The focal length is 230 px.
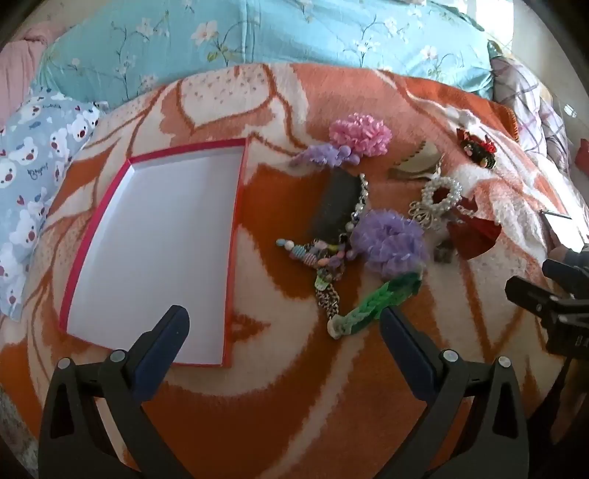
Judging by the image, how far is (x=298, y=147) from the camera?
34.0 cm

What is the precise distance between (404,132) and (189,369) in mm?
444

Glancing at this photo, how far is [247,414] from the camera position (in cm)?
14.2

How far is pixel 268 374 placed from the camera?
16.4 centimetres

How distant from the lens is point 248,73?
1.225 feet

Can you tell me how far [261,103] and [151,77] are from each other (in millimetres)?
295

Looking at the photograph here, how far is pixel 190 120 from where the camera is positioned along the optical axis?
36.3cm

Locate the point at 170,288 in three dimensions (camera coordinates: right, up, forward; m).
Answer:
(-0.111, -0.046, 0.202)

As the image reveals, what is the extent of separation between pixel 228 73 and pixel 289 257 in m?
0.414

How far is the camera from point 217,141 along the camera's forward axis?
297mm

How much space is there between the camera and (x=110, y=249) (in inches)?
9.05

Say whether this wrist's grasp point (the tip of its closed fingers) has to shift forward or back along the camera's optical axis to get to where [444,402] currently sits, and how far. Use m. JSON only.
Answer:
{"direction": "back", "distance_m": 0.089}

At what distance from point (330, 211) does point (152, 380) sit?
20.7cm

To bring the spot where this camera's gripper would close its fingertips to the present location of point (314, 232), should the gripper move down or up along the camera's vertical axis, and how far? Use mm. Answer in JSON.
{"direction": "up", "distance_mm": 43}

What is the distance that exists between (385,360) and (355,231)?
12.3 cm

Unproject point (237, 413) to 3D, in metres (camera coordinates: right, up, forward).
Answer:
(-0.037, -0.138, 0.142)

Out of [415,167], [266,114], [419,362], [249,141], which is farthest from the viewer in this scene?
[266,114]

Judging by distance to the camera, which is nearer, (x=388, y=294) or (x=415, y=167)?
(x=388, y=294)

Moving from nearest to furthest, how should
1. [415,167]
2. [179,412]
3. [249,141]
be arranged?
[179,412] → [415,167] → [249,141]

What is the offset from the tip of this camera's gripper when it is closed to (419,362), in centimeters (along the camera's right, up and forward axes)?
(5.2, -1.1, -6.4)

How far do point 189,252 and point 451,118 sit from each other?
1.876 feet

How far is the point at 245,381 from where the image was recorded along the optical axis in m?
0.159

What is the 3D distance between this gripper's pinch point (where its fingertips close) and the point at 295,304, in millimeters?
77

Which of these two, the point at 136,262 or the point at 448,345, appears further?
the point at 136,262

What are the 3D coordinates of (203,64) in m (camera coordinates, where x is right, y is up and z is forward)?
(-0.180, 0.400, 0.374)

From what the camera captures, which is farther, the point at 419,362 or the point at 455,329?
the point at 455,329

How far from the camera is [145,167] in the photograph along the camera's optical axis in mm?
310
